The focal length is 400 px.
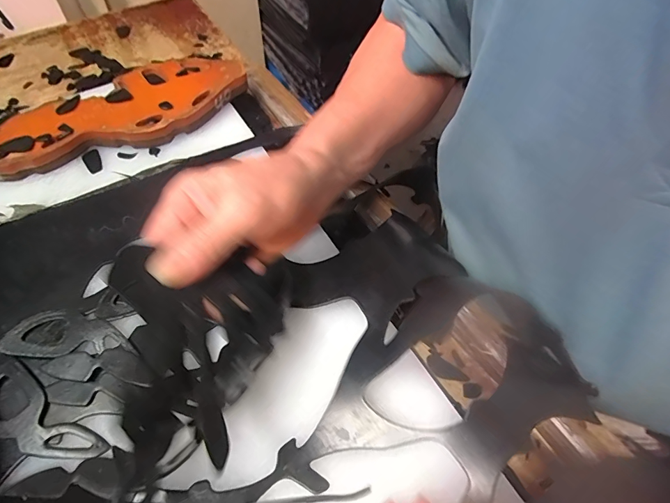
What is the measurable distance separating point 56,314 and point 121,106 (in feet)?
0.807

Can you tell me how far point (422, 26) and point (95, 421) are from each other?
38.6cm

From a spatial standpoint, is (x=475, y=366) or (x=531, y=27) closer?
(x=531, y=27)

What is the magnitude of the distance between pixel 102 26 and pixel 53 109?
0.276 metres

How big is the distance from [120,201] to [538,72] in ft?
1.176

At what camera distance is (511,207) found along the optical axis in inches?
10.15

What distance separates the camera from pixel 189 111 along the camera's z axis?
1.429ft

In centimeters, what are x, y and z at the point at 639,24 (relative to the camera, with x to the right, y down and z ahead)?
(11.2, -8.4, 16.7)

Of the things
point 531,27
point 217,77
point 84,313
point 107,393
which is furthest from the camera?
point 217,77

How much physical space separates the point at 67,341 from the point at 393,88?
1.078 feet

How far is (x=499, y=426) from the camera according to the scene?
24.1cm

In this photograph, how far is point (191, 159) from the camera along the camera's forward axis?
16.46 inches

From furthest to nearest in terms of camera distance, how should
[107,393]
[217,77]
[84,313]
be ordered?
[217,77]
[84,313]
[107,393]

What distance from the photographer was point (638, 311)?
0.735 ft

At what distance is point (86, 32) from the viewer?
1.967ft

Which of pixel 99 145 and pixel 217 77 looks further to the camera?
pixel 217 77

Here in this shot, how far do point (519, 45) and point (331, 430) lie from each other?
250 millimetres

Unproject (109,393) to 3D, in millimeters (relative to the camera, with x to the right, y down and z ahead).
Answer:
(-166, 104, 269)

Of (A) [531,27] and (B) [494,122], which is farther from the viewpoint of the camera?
(B) [494,122]

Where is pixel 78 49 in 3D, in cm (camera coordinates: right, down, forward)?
(-38.2, -29.6, 57.9)

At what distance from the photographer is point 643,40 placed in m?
0.167

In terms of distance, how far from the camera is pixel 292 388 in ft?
0.922

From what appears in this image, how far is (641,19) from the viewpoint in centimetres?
16.7
